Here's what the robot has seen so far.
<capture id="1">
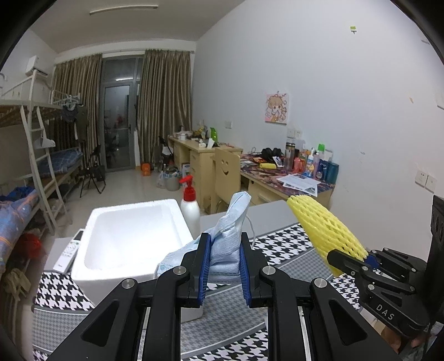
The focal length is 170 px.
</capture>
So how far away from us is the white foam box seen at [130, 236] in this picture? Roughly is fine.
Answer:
0.3 meters
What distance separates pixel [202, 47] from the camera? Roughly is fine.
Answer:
2.6 meters
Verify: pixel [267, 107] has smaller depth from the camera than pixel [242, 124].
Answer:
Yes
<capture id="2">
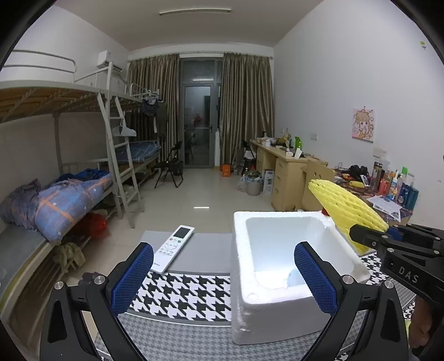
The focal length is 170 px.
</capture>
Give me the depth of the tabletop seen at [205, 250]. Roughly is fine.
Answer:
0.4 meters
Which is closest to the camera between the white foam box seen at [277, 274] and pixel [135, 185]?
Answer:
The white foam box seen at [277, 274]
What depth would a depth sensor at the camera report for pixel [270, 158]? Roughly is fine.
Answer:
2.5 meters
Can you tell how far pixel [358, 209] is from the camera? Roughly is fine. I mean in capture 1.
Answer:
0.9 meters
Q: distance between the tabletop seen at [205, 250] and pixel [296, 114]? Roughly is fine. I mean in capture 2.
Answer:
2.8 meters
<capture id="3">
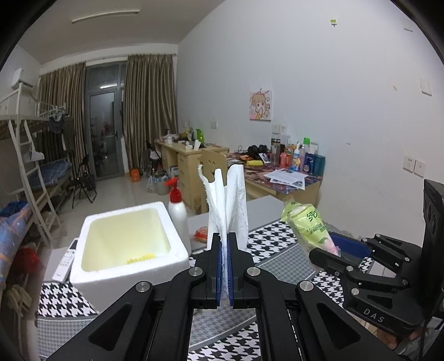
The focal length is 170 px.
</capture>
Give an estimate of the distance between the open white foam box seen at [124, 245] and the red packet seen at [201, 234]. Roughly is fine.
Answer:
0.2 meters
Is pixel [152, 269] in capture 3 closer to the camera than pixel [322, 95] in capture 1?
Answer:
Yes
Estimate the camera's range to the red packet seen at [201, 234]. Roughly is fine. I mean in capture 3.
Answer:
0.5 meters
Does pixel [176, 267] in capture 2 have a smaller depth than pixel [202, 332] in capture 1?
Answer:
No
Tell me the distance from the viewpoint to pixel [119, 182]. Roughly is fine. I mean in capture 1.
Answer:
2.7 meters
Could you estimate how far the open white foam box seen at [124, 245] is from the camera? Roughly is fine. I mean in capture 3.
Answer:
0.3 meters
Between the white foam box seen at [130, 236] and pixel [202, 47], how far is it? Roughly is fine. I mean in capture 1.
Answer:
3.8 meters
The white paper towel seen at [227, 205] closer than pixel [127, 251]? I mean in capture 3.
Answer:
Yes
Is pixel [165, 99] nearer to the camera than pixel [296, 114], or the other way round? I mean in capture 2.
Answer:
Pixel [296, 114]
